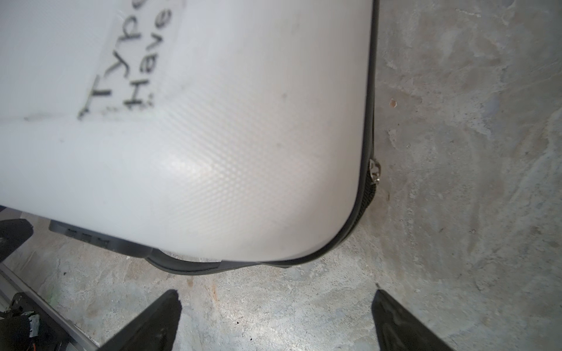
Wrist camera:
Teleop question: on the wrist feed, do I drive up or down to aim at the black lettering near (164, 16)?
up
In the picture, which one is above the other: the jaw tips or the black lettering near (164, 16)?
the black lettering near (164, 16)
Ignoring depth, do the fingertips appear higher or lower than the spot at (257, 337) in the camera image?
higher
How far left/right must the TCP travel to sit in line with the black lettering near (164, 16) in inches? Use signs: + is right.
-1.2
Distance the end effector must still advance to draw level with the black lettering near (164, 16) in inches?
0.5
